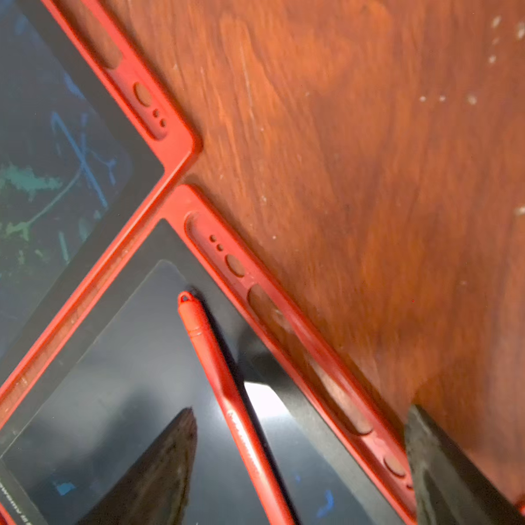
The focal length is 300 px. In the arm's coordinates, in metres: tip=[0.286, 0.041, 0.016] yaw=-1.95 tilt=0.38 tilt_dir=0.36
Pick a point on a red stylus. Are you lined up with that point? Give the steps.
Red stylus: pixel (230, 400)
Going straight down, the gripper lands at: (311, 413)
Error right in the image ~ -0.029 m
Error up in the image ~ 0.002 m
Image right, in the arm's axes = (cos(yaw), sin(yaw)) = (cos(-1.95), sin(-1.95)) = (-0.370, -0.929)
Image up, in the arm's axes = (-sin(yaw), cos(yaw)) = (0.929, -0.370)
Move = error right * image right + error up * image up = -0.029 * (-0.370, -0.929) + 0.002 * (0.929, -0.370) = (0.013, 0.026) m
New position = tip + move = (0.286, 0.041) + (0.013, 0.026) = (0.299, 0.067) m
Distance to move = sqrt(0.013**2 + 0.026**2) = 0.029 m
Lined up (within 0.02 m)? 0.029 >= 0.02, so no
